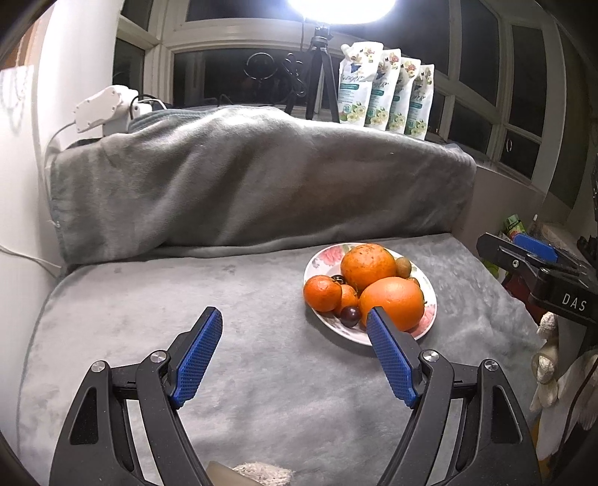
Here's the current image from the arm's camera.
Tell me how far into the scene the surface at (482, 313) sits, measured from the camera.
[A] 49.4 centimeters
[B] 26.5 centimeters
B
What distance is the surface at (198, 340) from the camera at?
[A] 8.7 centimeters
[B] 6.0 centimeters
A
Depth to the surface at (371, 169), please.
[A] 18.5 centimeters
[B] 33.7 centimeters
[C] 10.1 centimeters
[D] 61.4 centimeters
B
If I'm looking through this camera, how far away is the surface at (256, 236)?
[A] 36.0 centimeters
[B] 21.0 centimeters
A
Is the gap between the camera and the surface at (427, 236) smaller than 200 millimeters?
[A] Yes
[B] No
B
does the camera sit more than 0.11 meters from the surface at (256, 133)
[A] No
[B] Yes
B
